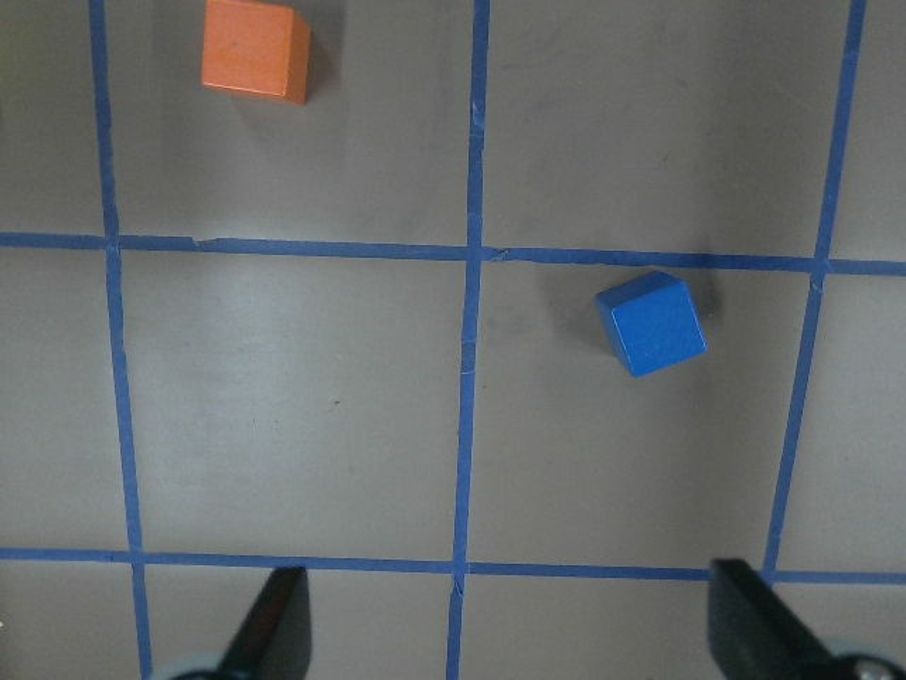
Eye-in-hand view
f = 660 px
In the end effector frame, what up/down move lines me up with the orange block at pixel (x=256, y=41)? Write numbers in words.
Twenty centimetres up.
What about the blue block at pixel (x=649, y=318), within 69 centimetres of the jaw tips? (yes/no)
Yes.
Where does the orange block at pixel (x=256, y=41) sit, left or right, with respect to the gripper?
Left.
